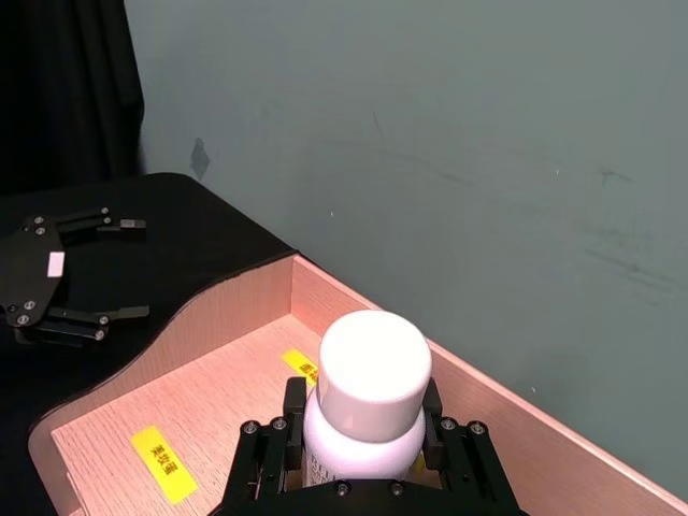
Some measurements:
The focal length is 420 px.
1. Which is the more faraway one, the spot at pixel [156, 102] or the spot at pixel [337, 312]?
The spot at pixel [156, 102].
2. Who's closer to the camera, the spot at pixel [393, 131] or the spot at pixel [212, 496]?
The spot at pixel [212, 496].
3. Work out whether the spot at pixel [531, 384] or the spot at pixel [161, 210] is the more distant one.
The spot at pixel [161, 210].
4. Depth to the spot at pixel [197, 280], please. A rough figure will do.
51 cm.
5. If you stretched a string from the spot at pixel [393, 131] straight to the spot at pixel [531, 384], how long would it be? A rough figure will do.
28 cm.
